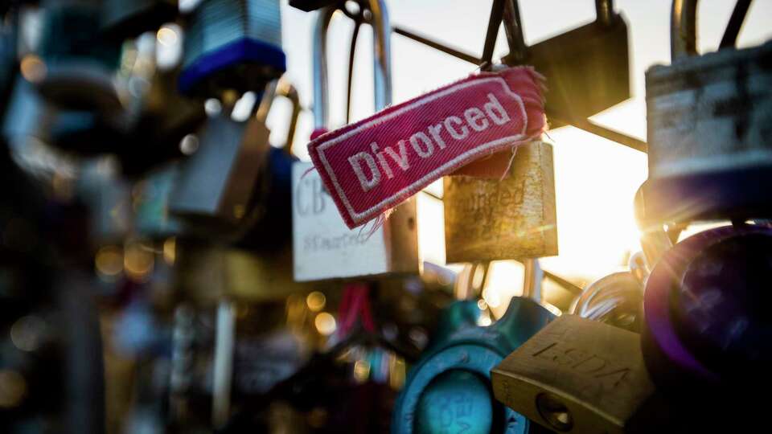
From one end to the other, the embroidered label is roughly 79 millimeters.
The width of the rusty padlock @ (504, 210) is 35 millimeters.
